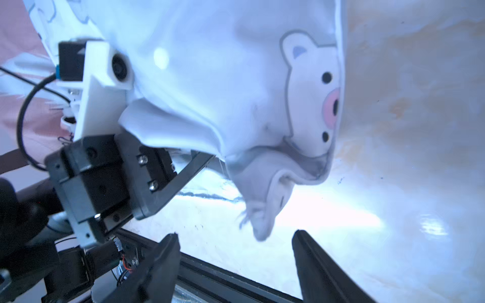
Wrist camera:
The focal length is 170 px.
> How far must I translate sideways so my jaws align with the fabric @ x=210, y=78? Tell me briefly.
Just about 1.9 cm to the left.
> Estimate how far from the lens the fabric @ x=210, y=78 is. Answer in a sentence.
The depth is 10.6 cm.
> Relative to the claw's center line in the wrist camera, how far up or down is the fabric @ x=210, y=78? Tell me briefly.
Should be 7.7 cm up.
